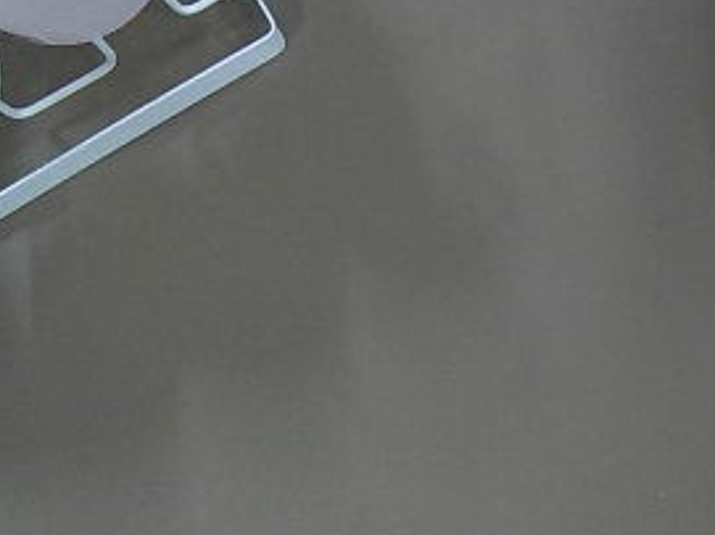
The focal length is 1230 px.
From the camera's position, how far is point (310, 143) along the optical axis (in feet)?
1.54

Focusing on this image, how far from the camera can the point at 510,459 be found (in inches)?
16.61

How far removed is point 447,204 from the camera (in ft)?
1.48

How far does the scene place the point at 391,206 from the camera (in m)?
0.46

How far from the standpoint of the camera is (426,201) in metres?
0.45

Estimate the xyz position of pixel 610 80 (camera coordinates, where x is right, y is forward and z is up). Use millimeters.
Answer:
(94, 451, 70)

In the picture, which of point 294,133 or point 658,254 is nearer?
point 658,254

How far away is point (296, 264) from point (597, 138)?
0.12m

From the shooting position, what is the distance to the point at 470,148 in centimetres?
45.5

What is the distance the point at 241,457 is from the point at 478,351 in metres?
0.09

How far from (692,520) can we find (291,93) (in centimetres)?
21.7

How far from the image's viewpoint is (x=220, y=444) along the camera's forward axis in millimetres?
445

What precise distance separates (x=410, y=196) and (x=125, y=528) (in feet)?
0.51

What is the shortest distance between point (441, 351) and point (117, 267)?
0.411ft

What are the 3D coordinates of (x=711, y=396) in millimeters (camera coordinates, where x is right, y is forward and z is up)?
(122, 413, -45)

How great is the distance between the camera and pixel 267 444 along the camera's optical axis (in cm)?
44.1

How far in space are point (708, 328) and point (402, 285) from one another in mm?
111

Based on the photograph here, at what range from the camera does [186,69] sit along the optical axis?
485 mm

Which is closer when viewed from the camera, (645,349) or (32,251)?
(645,349)

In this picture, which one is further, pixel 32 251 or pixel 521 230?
pixel 32 251

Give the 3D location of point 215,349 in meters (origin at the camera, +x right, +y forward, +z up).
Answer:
(-0.051, 0.455, -0.030)
